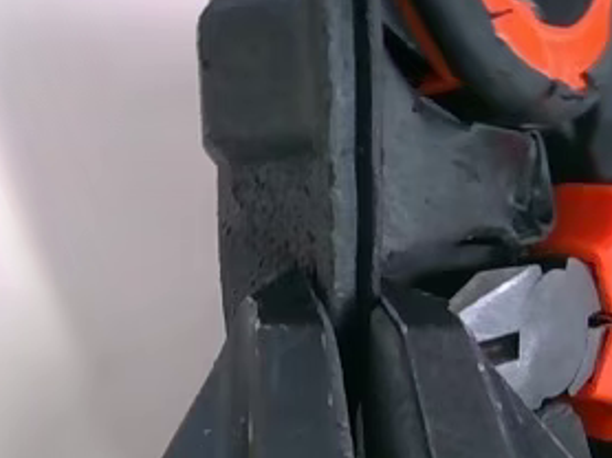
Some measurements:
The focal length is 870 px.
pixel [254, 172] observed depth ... 9.8 cm
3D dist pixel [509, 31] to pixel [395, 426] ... 6.1 cm
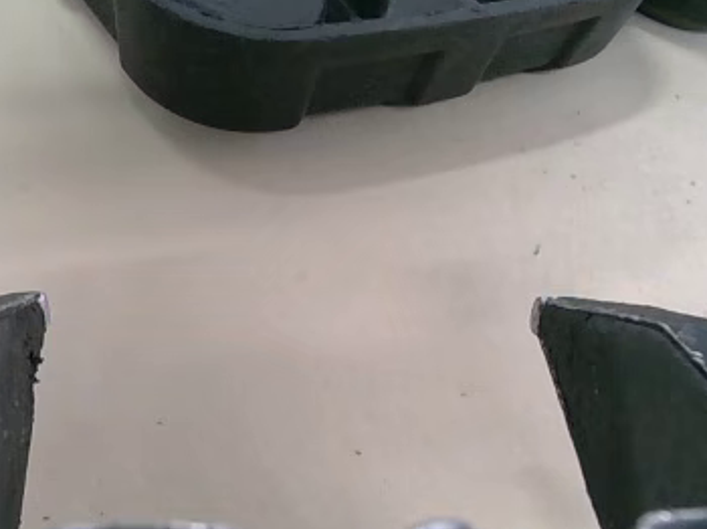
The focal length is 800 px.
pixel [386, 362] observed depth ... 13.9 cm
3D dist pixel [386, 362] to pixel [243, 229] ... 3.6 cm
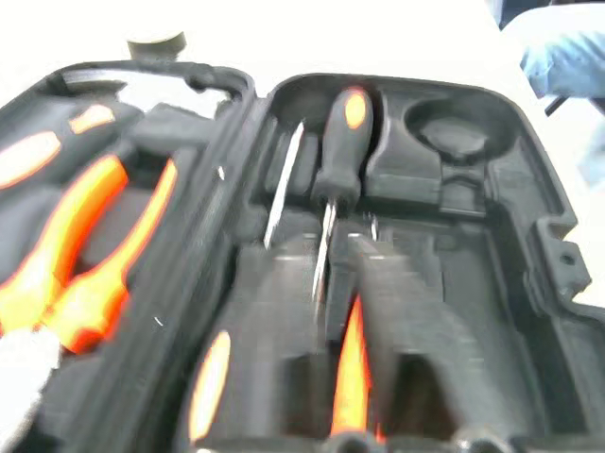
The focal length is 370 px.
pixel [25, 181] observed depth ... 16.5 cm
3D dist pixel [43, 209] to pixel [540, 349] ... 19.5 cm
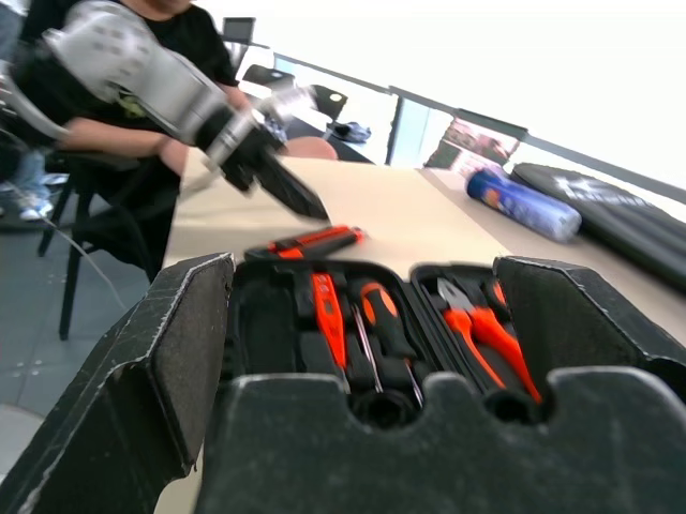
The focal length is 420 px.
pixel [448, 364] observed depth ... 26.8 cm
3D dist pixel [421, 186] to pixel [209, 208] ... 35.4 cm
